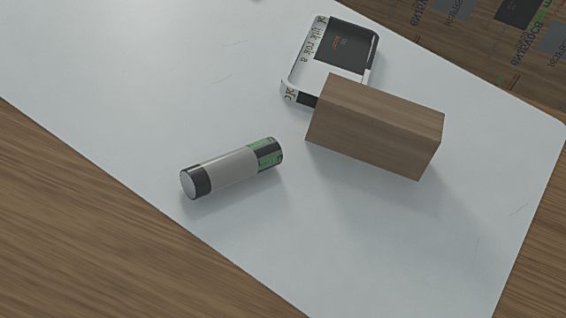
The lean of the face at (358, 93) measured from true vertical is 90 degrees.
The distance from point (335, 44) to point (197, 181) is 22.6 centimetres.
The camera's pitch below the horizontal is 45 degrees.
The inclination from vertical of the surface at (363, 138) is 0 degrees.
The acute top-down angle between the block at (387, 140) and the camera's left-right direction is 17 degrees.
